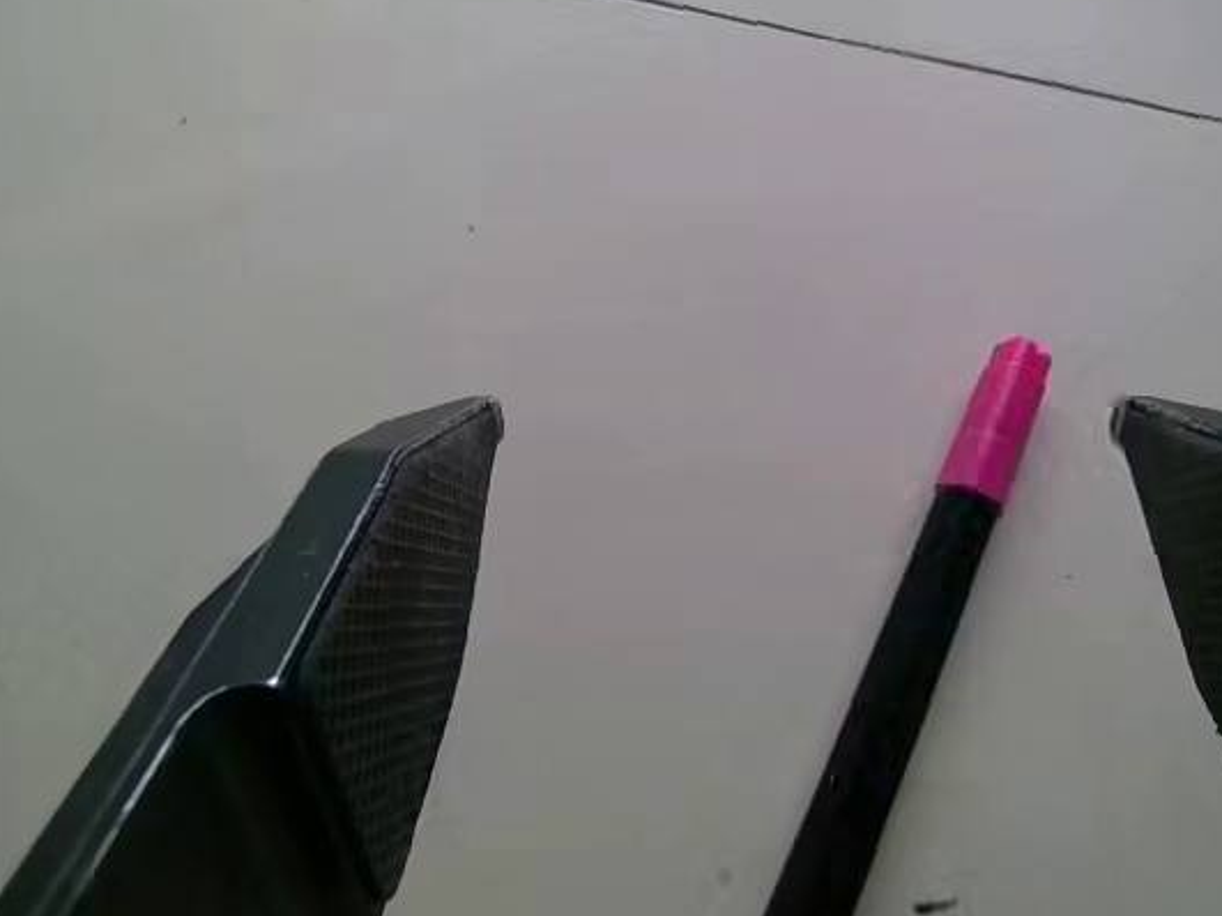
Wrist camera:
From the image, the width of the bright pink cap is estimated at 1.2 centimeters.
The camera is separated from the bright pink cap by 16.6 centimeters.
Judging by eye, the marker is 14.5 centimeters from the camera.
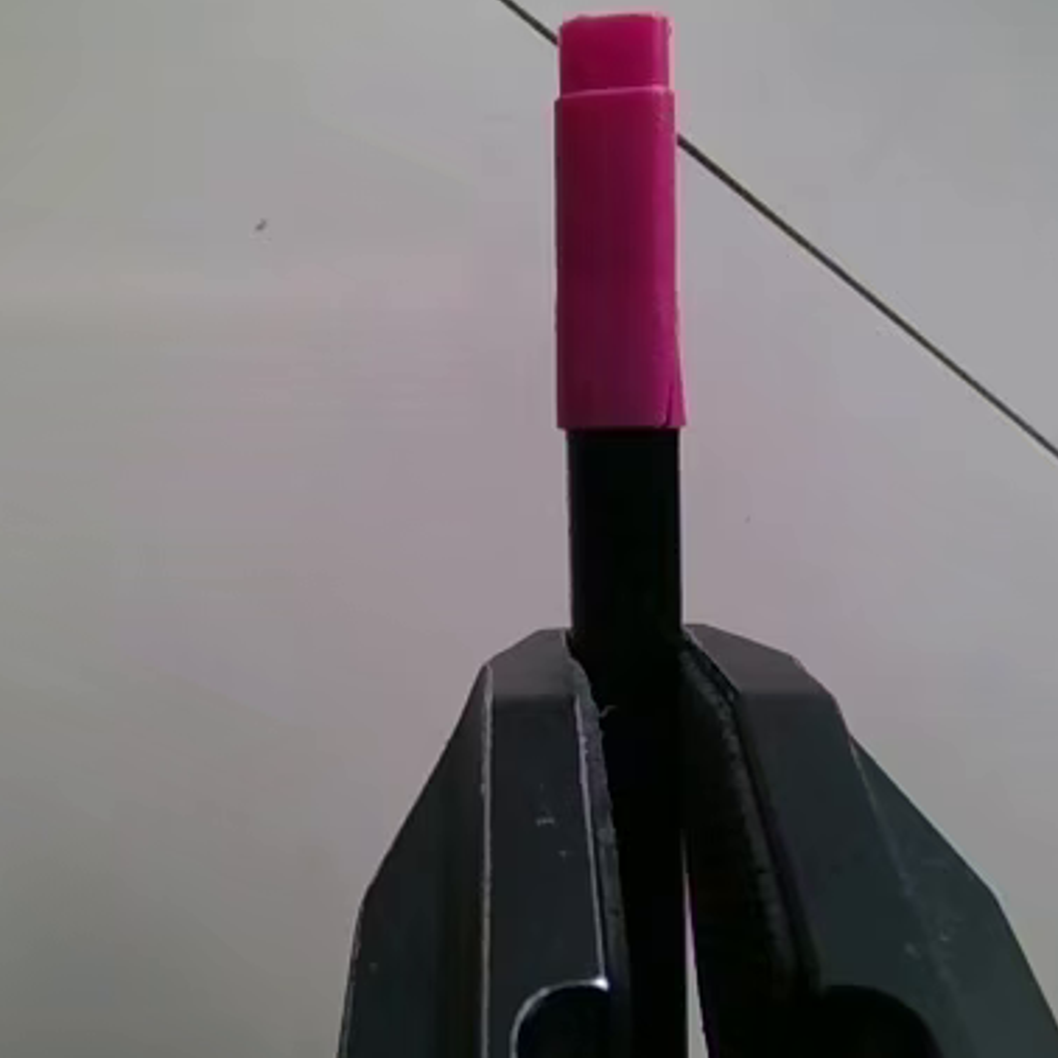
The camera is separated from the bright pink cap by 8.6 centimeters.
Judging by eye, the thin black marker is 8.8 centimeters from the camera.
